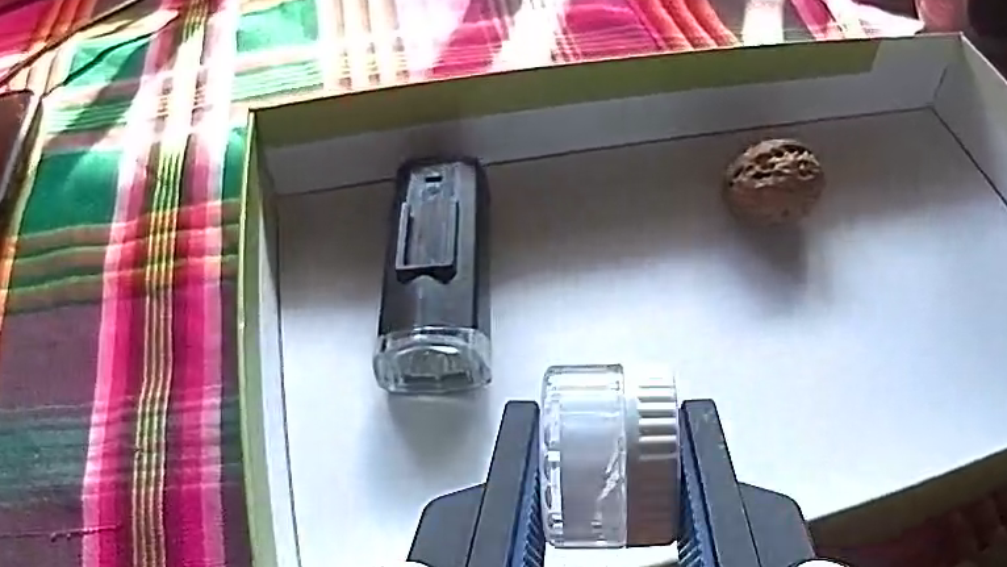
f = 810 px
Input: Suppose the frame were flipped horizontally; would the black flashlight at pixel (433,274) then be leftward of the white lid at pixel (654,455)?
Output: no
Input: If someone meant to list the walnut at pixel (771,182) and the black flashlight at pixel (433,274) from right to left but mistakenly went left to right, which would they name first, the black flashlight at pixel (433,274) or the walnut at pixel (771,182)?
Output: the black flashlight
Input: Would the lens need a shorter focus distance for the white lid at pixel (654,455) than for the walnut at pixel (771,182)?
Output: yes
